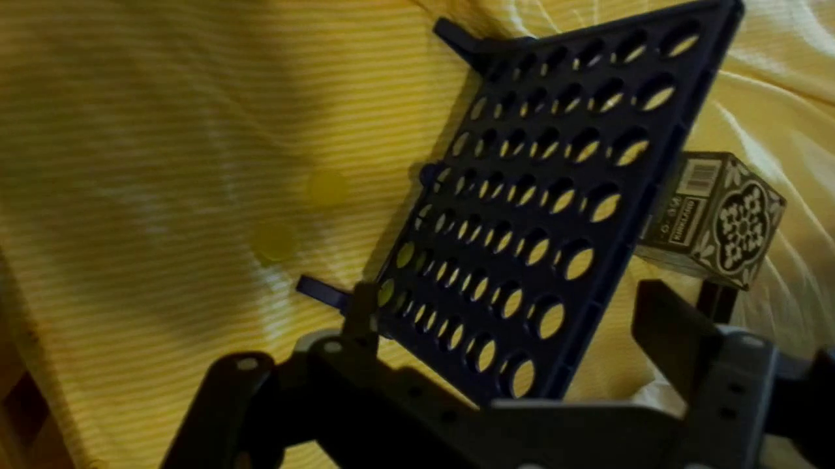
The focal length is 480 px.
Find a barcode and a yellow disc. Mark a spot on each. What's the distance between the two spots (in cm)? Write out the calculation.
Barcode: pixel (700, 174), depth ~ 50.1 cm
Yellow disc: pixel (326, 183), depth ~ 40.6 cm
Difference across the image ~ 37.3 cm
Depth difference = 50.1 - 40.6 = 9.5 cm
Straight-line distance = sqrt(difference across the image**2 + depth difference**2) = sqrt(37.3**2 + 9.5**2) = 38.5 cm
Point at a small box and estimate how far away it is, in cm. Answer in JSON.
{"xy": [717, 213], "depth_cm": 49.3}
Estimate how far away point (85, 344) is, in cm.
34.3
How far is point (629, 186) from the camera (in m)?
0.25
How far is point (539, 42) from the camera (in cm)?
37.1
